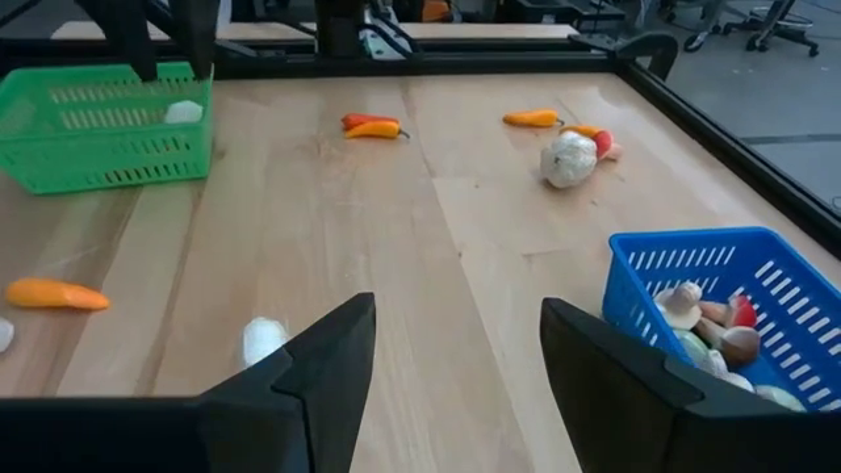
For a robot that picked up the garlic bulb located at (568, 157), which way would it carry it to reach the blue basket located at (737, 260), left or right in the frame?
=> right
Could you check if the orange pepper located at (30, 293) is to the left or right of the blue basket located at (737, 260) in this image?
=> left
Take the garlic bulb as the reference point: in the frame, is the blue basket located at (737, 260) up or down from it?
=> down
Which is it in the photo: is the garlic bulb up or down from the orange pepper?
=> up
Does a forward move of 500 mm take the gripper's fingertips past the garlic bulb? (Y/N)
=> Y.
